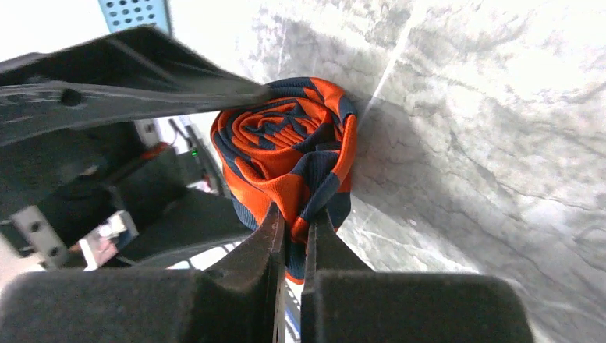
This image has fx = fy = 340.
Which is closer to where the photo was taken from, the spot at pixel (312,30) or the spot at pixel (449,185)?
the spot at pixel (449,185)
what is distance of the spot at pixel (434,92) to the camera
about 10.9 centimeters
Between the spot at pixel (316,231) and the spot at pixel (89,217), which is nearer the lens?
the spot at pixel (316,231)
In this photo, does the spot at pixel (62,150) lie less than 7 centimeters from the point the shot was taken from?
no
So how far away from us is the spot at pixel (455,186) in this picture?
about 11.5 centimeters
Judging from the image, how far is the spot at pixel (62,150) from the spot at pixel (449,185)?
about 17.7 centimeters
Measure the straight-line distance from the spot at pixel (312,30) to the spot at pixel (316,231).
about 10.4 centimeters
